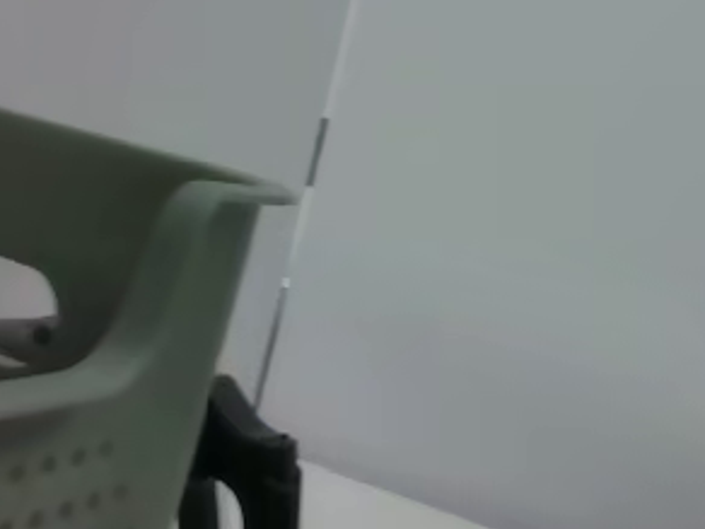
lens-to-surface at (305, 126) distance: 895 mm
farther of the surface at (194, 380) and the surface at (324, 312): the surface at (324, 312)
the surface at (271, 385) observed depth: 925 mm
